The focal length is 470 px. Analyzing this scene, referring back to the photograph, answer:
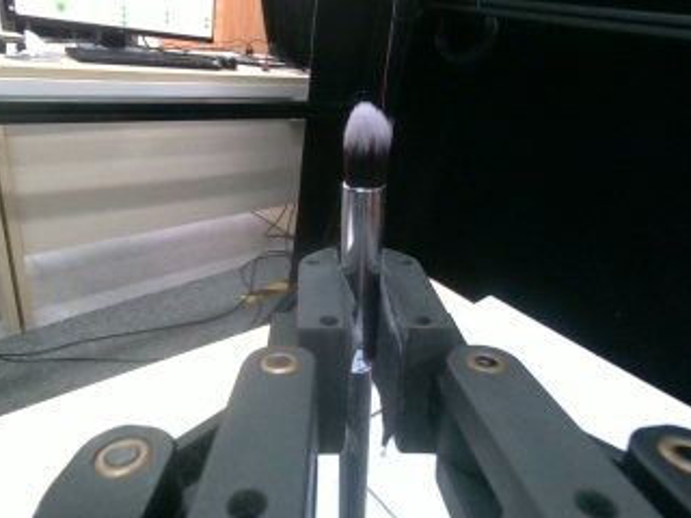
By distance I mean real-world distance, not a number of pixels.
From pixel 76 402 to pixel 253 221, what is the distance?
1.79 metres

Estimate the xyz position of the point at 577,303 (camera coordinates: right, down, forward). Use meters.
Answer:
(0.507, 0.097, 1.064)

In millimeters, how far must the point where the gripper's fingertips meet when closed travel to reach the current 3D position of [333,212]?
1319

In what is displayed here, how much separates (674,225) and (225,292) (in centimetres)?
132.9

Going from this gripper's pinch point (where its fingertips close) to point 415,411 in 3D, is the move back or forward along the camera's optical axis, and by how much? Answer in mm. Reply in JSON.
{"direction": "back", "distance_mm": 35}

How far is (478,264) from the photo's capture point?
123.0cm

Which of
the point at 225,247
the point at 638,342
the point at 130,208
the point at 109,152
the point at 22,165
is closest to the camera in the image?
the point at 638,342

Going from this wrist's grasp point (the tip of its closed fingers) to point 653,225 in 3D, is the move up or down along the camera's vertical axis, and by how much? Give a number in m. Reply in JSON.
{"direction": "up", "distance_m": 0.072}

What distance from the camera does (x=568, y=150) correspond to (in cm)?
102.7

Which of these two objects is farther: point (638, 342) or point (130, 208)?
point (130, 208)

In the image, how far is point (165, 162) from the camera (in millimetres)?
1358

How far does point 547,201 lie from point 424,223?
13.71 inches

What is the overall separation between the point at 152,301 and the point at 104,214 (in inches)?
15.19

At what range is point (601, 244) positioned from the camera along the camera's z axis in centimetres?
101.0

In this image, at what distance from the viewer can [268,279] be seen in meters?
1.83

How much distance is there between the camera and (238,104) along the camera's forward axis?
39.60 inches

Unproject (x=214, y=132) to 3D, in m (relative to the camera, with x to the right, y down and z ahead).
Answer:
(-0.407, -0.392, 1.428)

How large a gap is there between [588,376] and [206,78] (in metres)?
1.21

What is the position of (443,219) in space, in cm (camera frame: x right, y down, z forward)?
(26.2, -10.8, 128.8)

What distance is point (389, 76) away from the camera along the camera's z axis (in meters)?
1.26

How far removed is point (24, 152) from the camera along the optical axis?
42.57 inches

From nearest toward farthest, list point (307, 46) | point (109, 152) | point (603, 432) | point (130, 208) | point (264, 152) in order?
point (603, 432) < point (109, 152) < point (130, 208) < point (264, 152) < point (307, 46)

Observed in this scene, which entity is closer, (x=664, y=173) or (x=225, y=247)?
(x=664, y=173)

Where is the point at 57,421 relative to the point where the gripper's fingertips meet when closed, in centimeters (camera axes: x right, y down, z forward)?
(-21.0, 11.1, 20.9)

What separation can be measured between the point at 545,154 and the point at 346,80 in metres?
0.52

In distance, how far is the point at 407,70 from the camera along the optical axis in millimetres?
1295

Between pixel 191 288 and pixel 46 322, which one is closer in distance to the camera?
pixel 46 322
